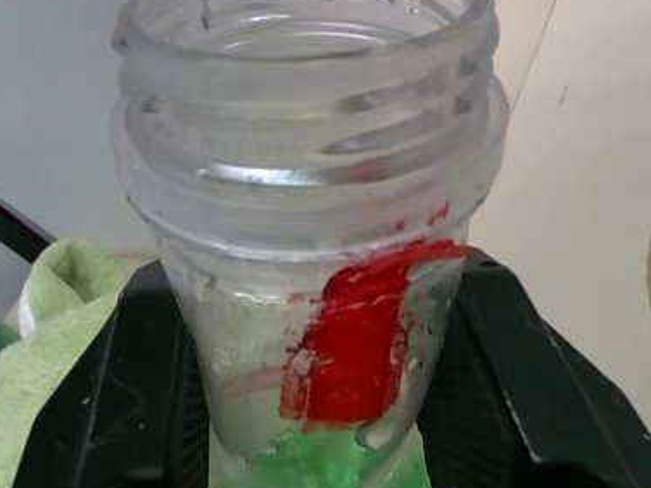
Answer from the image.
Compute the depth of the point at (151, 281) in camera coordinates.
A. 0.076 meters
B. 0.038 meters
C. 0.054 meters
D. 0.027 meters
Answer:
A.
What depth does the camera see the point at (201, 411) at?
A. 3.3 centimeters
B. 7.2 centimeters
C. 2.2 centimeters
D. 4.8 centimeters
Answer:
B.
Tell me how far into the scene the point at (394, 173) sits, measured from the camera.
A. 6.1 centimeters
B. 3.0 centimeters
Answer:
A.
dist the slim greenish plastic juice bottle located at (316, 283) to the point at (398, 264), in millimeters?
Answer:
8 millimeters
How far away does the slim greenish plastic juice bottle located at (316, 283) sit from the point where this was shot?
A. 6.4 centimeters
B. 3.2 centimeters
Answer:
A.
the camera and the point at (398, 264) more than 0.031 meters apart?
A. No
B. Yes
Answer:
B.
